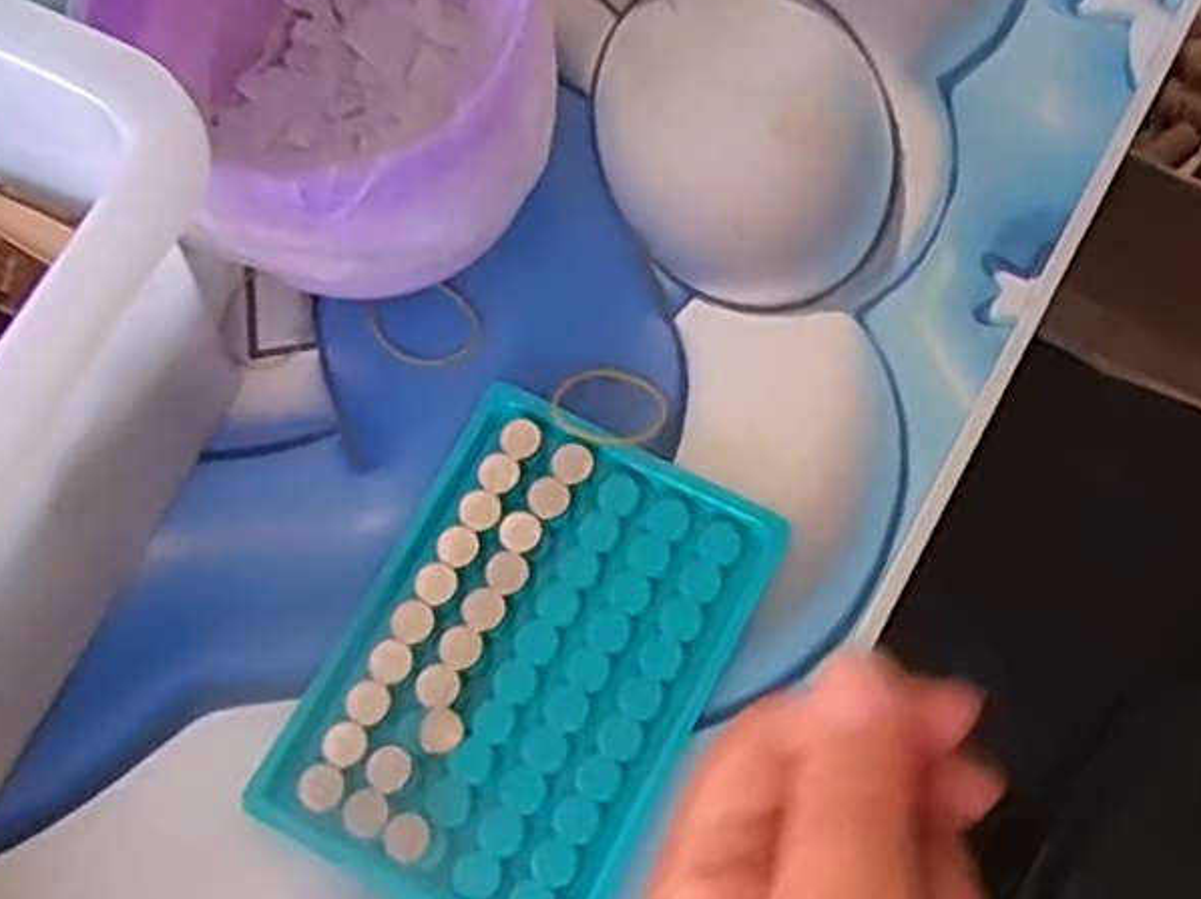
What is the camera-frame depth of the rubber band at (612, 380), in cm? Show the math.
Edge pixels: (565, 377), (662, 433)
Real size parallel to the image plane: about 3.2 cm
Size in pixels = sqrt((662 - 565)^2 + (433 - 377)^2) = 112 px
Focal length: about 1210 px
Distance from the camera = focal length * real size / size in pixels = 1210 * 3.2 / 112 = 34.6 cm
